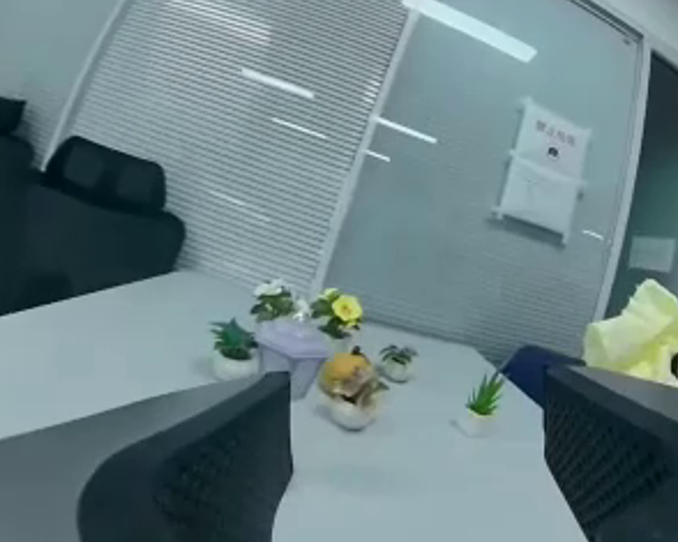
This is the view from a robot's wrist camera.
* **the spot at 471,337 camera distance:** 123 cm
* **farther item, the spot at 430,360 vs the spot at 402,337:** the spot at 402,337
* **the spot at 656,220 depth estimate:** 159 cm
